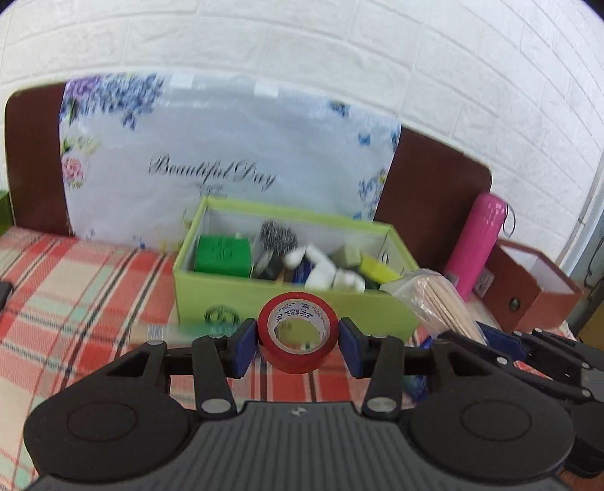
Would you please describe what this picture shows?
A robotic gripper holds a roll of tape above a table with a plaid cloth, where an open box of assorted items, a bottle and other objects stand in front of a white brick-patterned wall.

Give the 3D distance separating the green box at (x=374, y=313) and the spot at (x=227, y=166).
25.4 cm

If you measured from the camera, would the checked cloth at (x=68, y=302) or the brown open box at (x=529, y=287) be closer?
the checked cloth

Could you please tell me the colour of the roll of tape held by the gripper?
Red

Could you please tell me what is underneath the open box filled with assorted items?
The open box is on a plaid tablecloth.

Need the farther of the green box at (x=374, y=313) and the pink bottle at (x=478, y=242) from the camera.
the pink bottle

